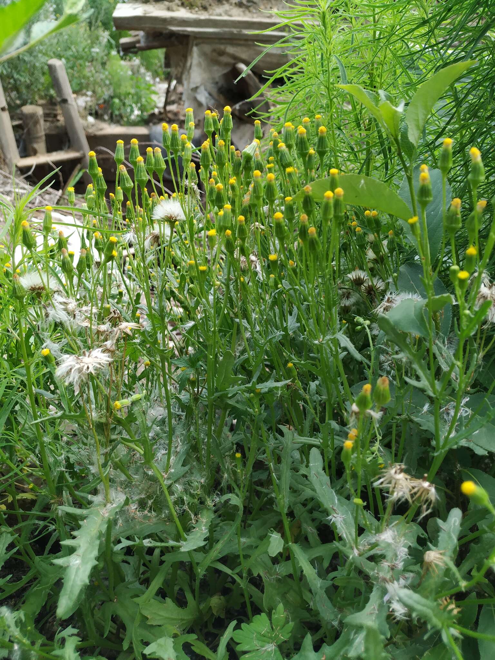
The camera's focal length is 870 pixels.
What's the z-distance of the broad green leaf near (83, 555) from the camera? [millimeters]
516 mm

Is the wooden plank near (69, 111) or the surface at (384, 202) the nearer one?
the surface at (384, 202)

Which one is deeper in the image, the surface at (153, 27) or the surface at (157, 424)?
the surface at (153, 27)

Depth to the surface at (128, 566), please. [millimeters]
634 mm

Could you work out the distance between the wooden plank near (69, 111) and the broad green leaf near (83, 555)? [millimeters]
2064 mm

How far is it from the surface at (384, 202) over to the surface at (128, 566)? [millimeters]
325 mm

Distance, the surface at (153, 27) to the surface at (157, 424)? [millimeters]
1612 mm

